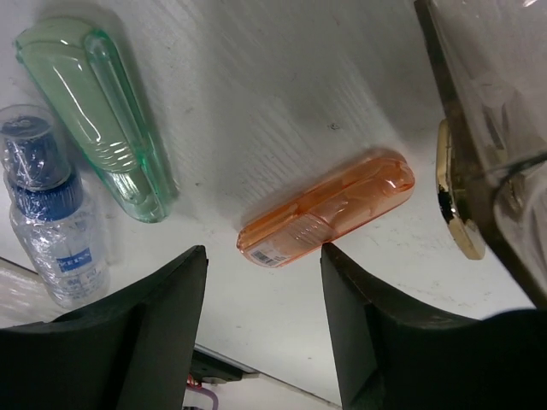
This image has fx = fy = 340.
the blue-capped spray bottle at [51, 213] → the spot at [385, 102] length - 0.129 m
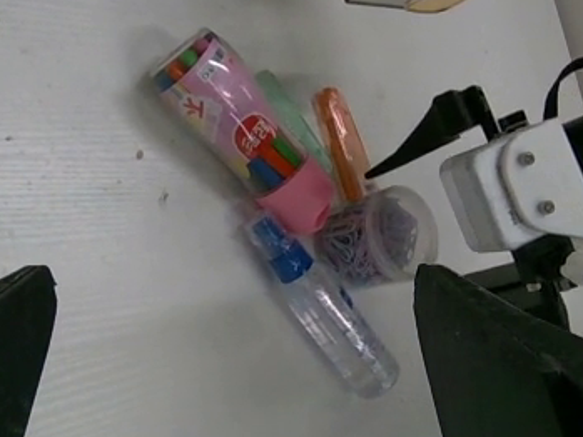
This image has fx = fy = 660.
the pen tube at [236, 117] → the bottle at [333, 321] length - 0.131 m
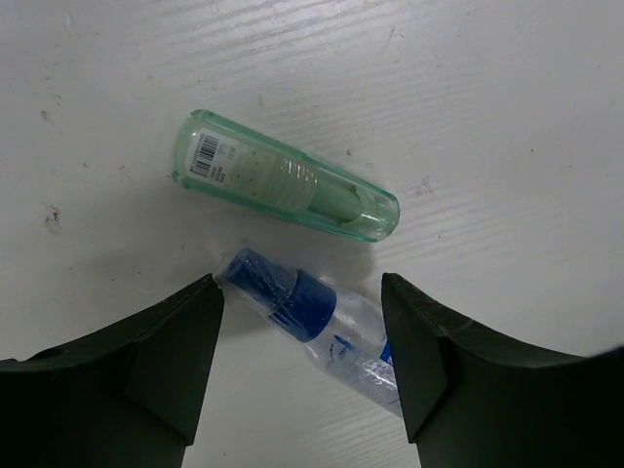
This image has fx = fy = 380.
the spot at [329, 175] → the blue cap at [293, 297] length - 0.047 m
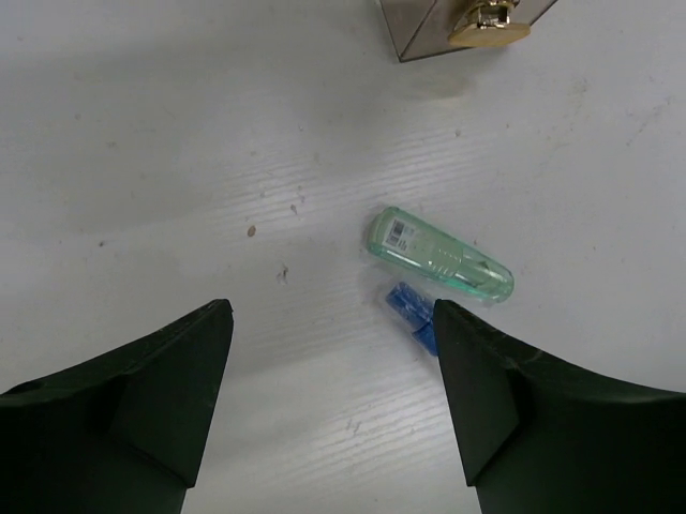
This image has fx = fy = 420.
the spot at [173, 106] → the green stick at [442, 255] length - 0.156 m
